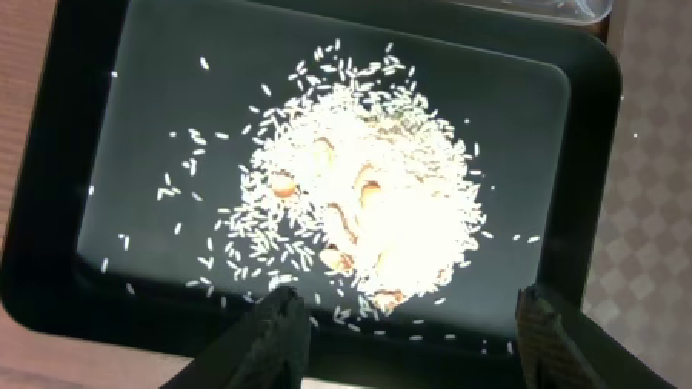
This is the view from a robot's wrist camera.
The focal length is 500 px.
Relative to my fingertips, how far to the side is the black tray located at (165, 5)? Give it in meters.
0.130 meters to the left.
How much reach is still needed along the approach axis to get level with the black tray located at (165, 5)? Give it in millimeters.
Around 200 millimeters.
